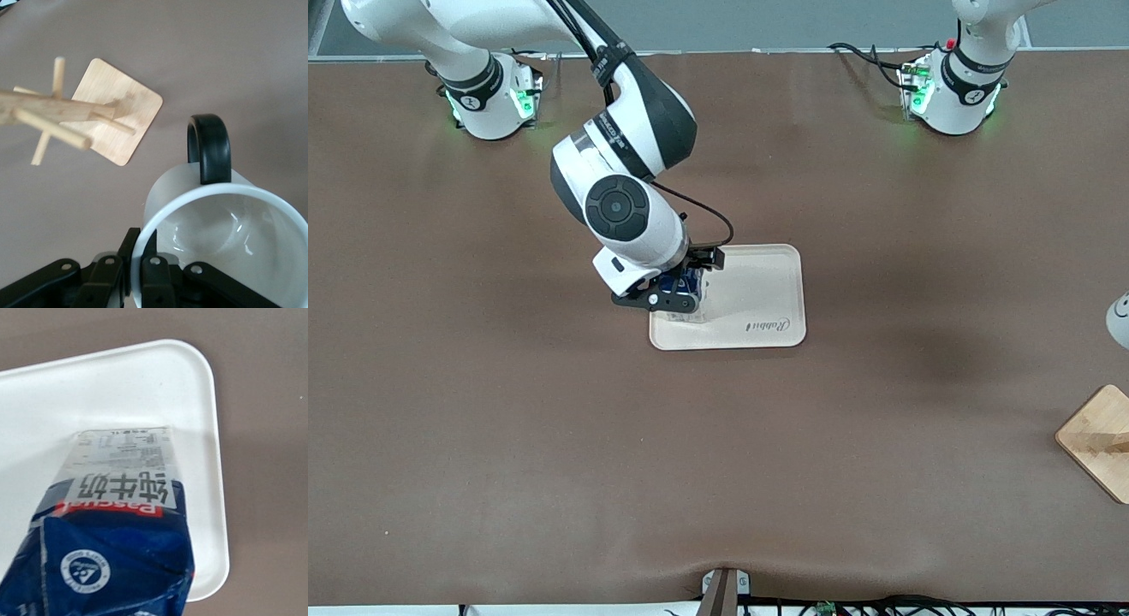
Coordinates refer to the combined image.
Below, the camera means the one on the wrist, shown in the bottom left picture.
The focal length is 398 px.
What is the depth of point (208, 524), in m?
0.328
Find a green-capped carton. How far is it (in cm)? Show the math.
Pixel: (111, 596)
Edges: (1, 581), (191, 581)
Size in the image = 191 - 1 = 190 px
True size ~ 6.6 cm
Depth = focal length * true size / size in the image = 398 * 6.6 / 190 = 13.8 cm
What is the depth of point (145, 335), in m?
0.280
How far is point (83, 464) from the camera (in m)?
0.233
